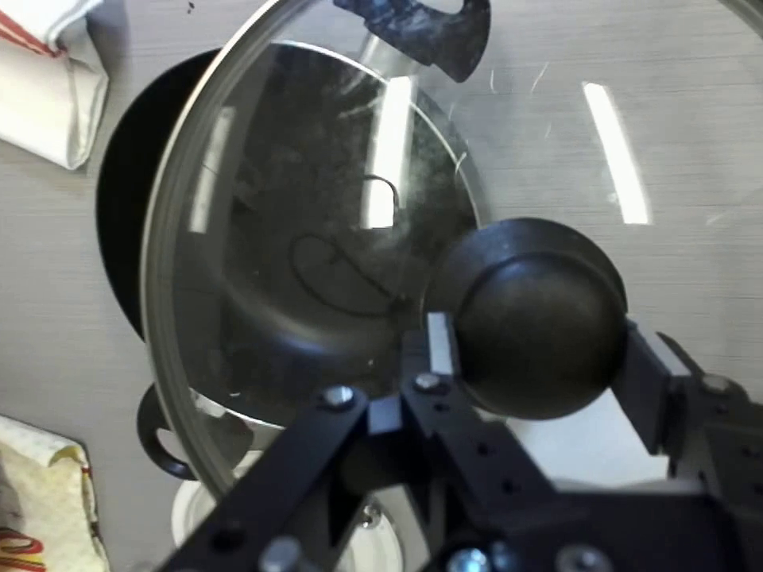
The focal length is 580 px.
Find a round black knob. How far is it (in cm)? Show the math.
Location: (528, 288)
Edges: (489, 226), (580, 407)
Apparent size = √((580 - 489)² + (407 - 226)²) = 203 px
Real size ≈ 5.8 cm
Depth = focal length · real size / apparent size = 580 · 5.8 / 203 = 16.6 cm
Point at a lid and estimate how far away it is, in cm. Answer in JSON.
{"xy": [396, 121], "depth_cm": 20.5}
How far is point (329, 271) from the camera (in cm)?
21.2
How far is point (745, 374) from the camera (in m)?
0.442
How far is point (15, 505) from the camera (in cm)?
63.4
